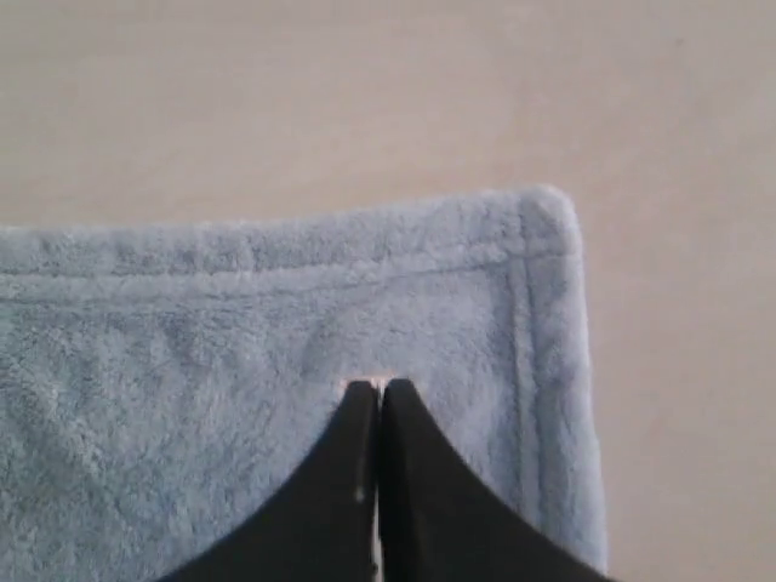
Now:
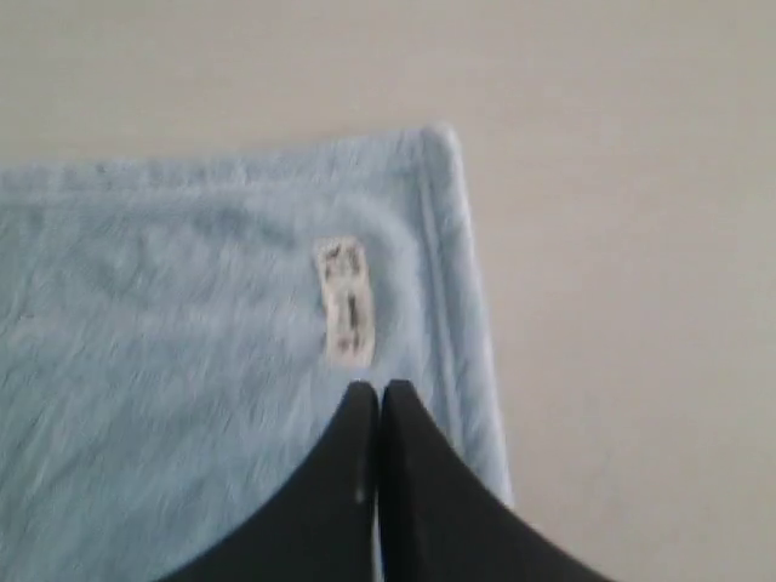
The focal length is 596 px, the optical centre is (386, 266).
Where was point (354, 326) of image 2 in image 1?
out of view
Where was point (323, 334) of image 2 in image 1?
out of view
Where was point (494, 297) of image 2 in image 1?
out of view
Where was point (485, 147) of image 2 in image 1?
out of view
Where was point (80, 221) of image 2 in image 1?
out of view
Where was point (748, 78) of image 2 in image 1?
out of view
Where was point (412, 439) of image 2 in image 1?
on the gripper
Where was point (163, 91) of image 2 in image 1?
out of view
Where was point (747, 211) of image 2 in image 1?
out of view
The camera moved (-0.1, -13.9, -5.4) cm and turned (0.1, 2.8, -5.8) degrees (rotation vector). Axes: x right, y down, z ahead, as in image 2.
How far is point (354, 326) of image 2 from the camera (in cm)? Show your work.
In image 1: out of view, so can't triangulate
Depth: about 25.9 cm
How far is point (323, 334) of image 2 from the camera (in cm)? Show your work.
In image 1: out of view, so can't triangulate
Depth: about 25.7 cm
